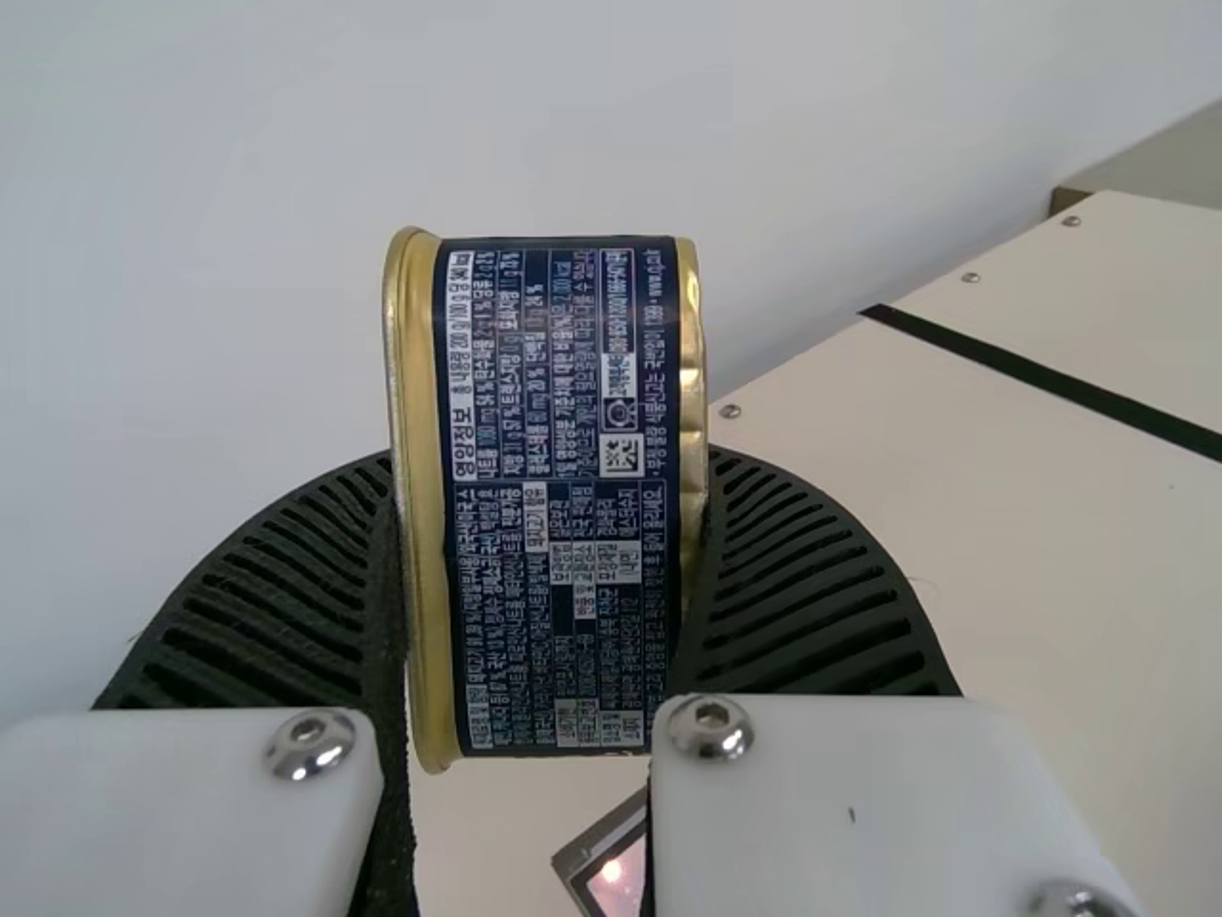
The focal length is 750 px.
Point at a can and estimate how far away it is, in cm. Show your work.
Pixel: (545, 358)
Edges: (538, 240), (567, 753)
Size in the image = sqrt((567 - 538)**2 + (753 - 240)**2) = 514 px
Actual size ~ 8.1 cm
Distance from the camera = focal length * actual size / size in the image = 750 * 8.1 / 514 = 11.8 cm
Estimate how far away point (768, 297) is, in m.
0.59
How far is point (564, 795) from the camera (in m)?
0.32
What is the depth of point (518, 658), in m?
0.12
